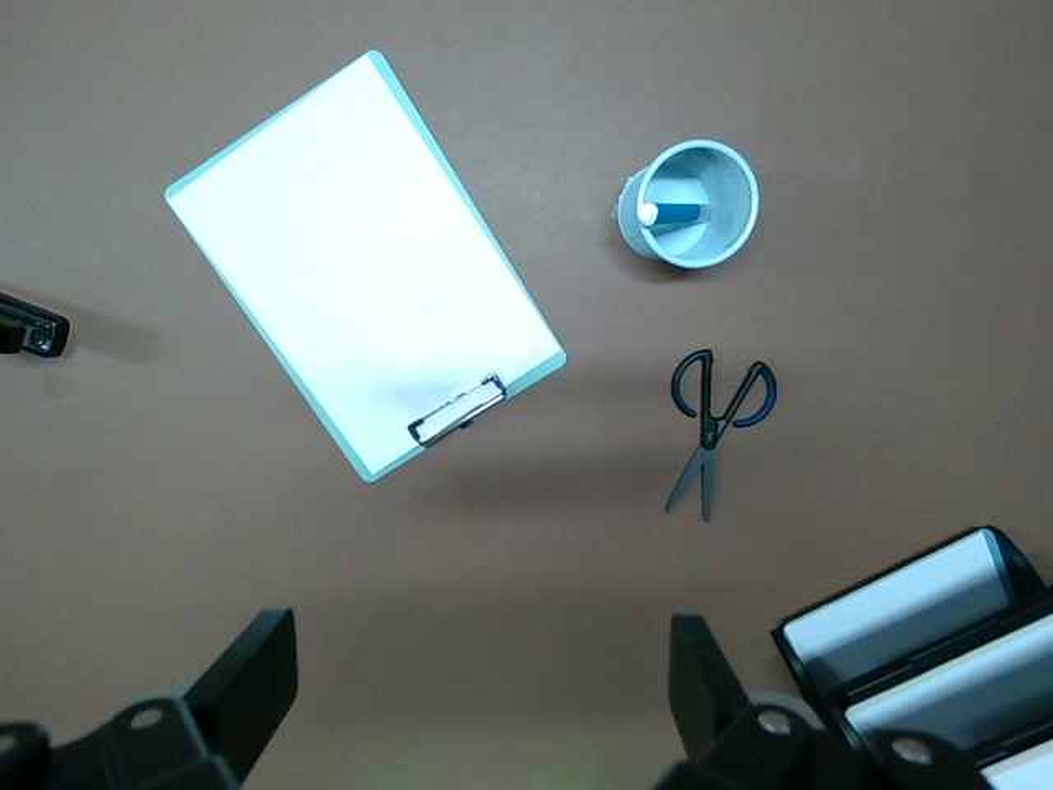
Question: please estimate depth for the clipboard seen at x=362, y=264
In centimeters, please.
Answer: 56 cm from the camera.

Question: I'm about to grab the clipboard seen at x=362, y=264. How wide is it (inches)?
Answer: About 9 in.

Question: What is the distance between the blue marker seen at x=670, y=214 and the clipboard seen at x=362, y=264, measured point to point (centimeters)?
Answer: Just about 26 cm.

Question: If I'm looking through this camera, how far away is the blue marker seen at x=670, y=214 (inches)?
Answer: Somewhere near 20 in.

